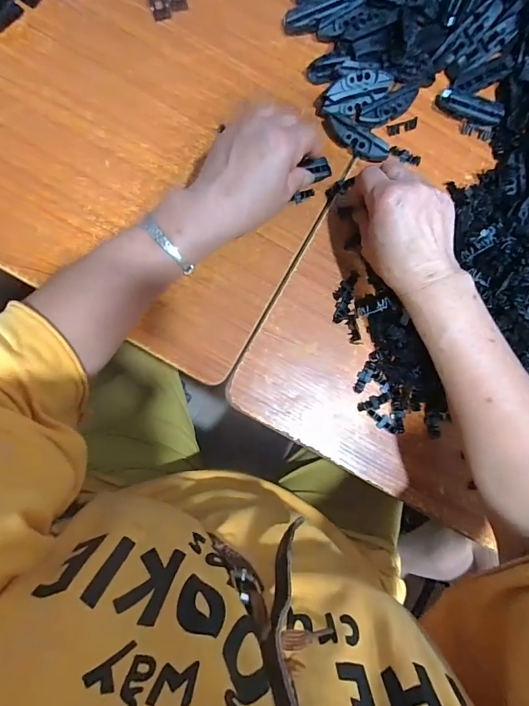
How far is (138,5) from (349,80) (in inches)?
9.44

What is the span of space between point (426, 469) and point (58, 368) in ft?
1.14

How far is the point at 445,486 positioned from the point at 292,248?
0.28m

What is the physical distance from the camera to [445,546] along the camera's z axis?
64.5cm

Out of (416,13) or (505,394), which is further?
(416,13)

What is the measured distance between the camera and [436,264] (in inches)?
12.64

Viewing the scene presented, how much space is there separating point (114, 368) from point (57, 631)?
1.013ft

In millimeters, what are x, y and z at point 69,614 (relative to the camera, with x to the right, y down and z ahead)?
(-93, 125, 188)

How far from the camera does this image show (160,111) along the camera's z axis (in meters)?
0.41

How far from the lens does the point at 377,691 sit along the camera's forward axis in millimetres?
212

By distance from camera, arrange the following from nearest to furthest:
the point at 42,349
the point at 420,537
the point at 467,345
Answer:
the point at 42,349 < the point at 467,345 < the point at 420,537

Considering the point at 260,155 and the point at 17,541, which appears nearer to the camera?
the point at 17,541

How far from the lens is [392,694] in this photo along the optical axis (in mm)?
208

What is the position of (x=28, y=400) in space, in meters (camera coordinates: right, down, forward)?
(-0.161, 0.032, 0.267)

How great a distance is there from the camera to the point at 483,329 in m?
0.30

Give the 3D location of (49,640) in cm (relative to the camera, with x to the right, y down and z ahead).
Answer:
(-9.5, 12.7, 17.3)

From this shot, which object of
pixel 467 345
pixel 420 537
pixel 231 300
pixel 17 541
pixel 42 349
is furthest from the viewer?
pixel 420 537

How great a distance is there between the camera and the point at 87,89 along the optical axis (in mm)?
404

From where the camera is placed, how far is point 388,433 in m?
0.39

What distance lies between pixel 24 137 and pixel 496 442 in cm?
50.3

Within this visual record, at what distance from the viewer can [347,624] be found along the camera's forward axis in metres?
0.25

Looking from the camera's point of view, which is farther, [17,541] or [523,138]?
[523,138]

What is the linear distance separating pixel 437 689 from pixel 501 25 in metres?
0.57
